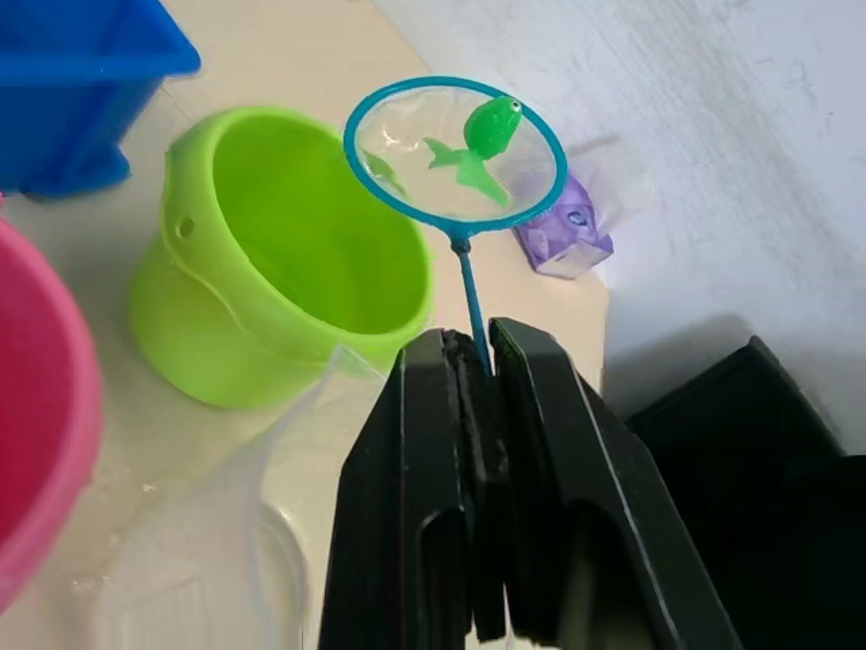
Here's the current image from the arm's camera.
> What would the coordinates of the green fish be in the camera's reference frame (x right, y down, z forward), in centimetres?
2.0, -6.8, 18.3
